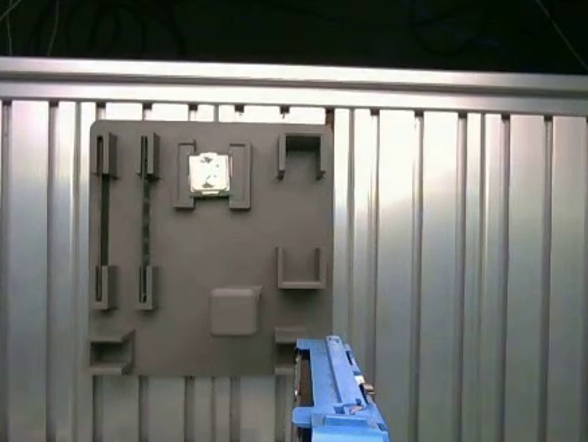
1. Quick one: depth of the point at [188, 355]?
451 millimeters
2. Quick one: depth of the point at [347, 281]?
469 millimeters
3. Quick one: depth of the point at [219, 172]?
449 millimeters
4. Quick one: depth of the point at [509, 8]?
1359 millimeters
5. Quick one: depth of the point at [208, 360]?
452 millimeters
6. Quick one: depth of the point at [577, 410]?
468 millimeters
